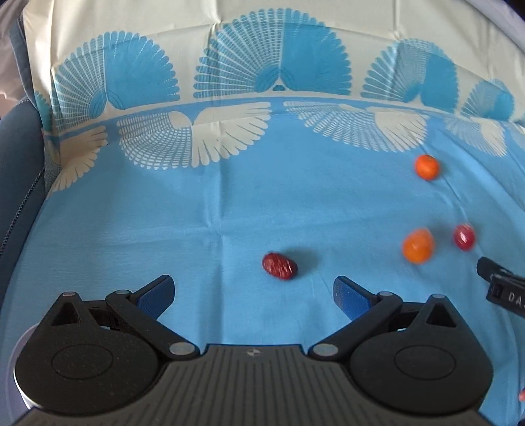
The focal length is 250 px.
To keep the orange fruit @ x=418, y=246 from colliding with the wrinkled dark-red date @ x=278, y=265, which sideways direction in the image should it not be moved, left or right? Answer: left
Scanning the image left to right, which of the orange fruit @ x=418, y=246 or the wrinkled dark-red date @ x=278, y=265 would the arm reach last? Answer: the orange fruit
